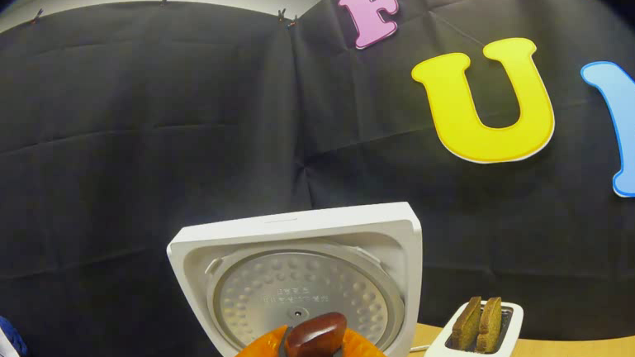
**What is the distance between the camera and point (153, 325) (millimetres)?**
556 mm.

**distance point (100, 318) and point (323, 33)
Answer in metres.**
1.433 m.

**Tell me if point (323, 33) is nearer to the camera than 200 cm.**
Yes.

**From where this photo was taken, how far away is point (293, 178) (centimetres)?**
87.5 cm.

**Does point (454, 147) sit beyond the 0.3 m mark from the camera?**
Yes.

